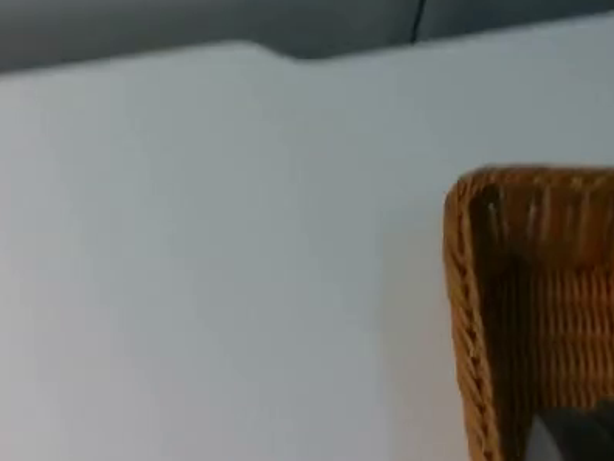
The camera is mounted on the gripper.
How far away does the basket at (475,323) sit from the point where this was shot? Tell me briefly. -> Around 50.9cm.
Depth of point (557,132) from the viewer? Tell me briefly. -> Maybe 67.3cm.
I'd like the distance from the camera to point (123,5). Tell me briefly. -> That's 67.7cm.
Range to point (554,193)? Tell me briefly. -> Somewhere near 56.8cm.
how far apart the basket at (475,323) and point (42,162)
Tell me briefly. -> Straight line: 31.1cm.
So is point (42,162) further from the camera than 110cm, would you say? Return a boolean. -> False
How much farther away does point (498,110) sit than point (117,360)? Tell me briefly. -> That's about 12.0cm.
I'm checking: point (28,396) further than 40cm from the camera? Return a boolean. -> True
